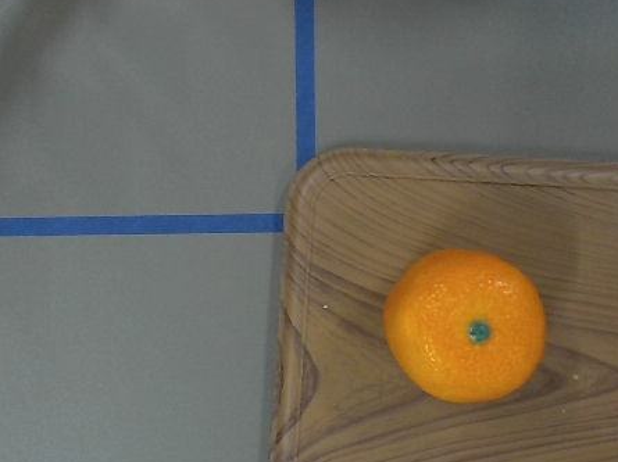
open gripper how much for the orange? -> 2.8 inches
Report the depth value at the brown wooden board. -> 13.0 inches
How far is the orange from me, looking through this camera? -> 11.1 inches
